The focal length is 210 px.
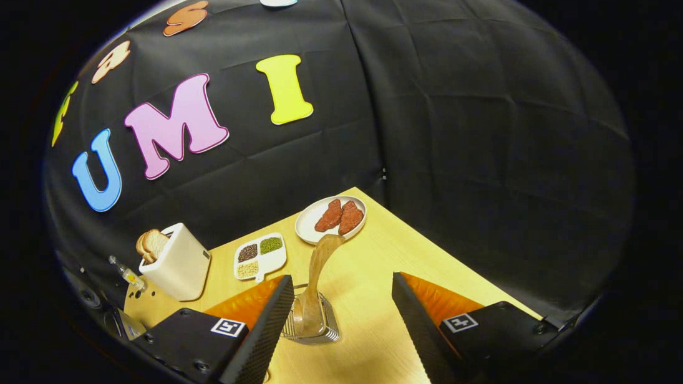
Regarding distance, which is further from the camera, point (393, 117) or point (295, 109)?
point (393, 117)

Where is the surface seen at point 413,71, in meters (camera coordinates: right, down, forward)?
(0.275, -0.520, 0.593)

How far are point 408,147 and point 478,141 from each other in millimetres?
305

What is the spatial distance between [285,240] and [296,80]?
0.63 meters

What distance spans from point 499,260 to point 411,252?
2.221ft

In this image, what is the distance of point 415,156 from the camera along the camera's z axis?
0.79 m

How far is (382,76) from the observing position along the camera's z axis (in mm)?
691

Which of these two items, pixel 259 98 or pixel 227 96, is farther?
pixel 259 98

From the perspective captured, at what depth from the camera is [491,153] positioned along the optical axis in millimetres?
537

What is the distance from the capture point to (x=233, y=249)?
0.53m

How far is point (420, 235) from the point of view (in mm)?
392

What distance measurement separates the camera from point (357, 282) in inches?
13.24

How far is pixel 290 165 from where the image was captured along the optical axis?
0.72 meters

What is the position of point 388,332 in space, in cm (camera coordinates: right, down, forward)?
(7.3, 24.4, 22.6)

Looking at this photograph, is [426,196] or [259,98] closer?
[259,98]

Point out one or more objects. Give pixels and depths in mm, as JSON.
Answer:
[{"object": "chopstick holder", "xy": [312, 325], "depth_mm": 202}, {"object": "wooden spoon", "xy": [315, 268], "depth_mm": 224}, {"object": "table", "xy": [376, 259], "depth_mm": 375}]

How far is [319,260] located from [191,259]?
0.44m

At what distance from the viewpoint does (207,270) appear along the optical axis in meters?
0.45
